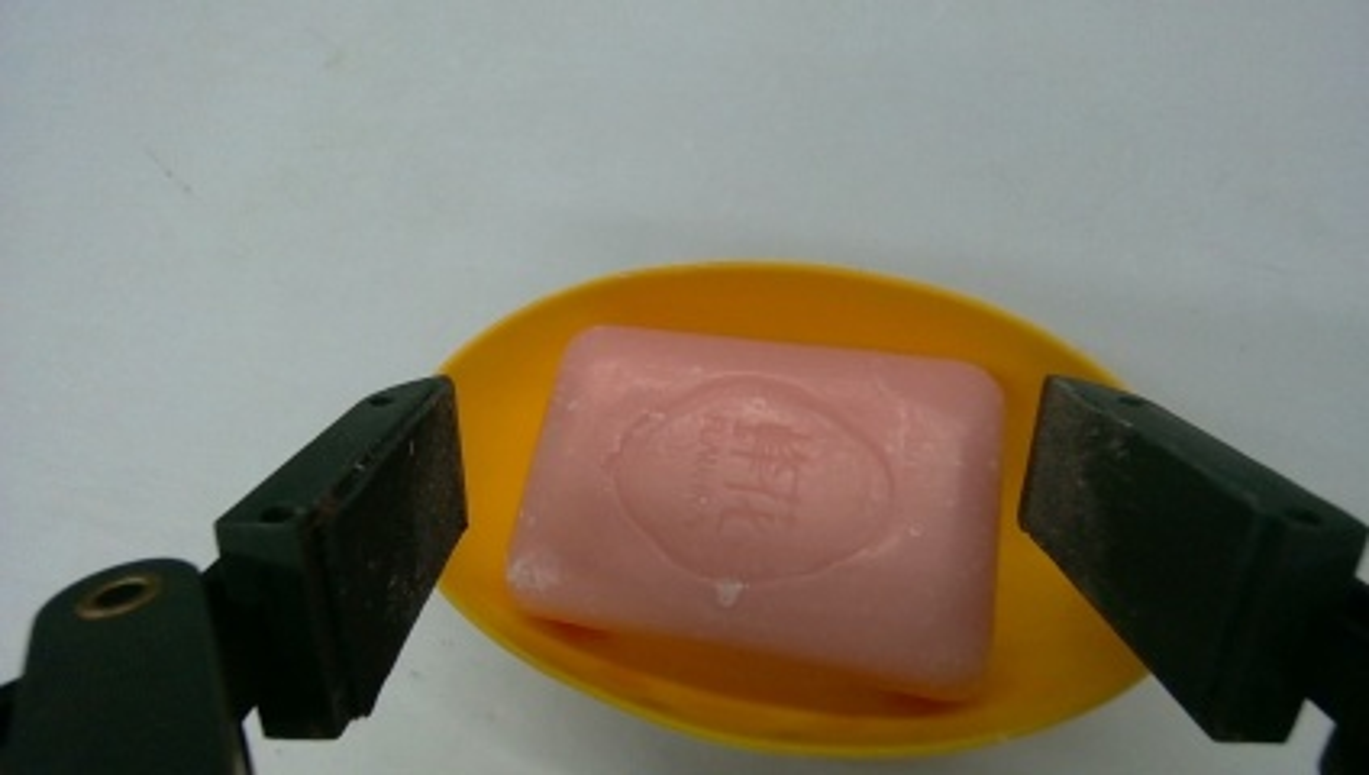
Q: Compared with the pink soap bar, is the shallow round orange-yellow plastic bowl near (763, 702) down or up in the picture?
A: Down
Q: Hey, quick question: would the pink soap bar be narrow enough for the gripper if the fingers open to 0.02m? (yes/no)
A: No
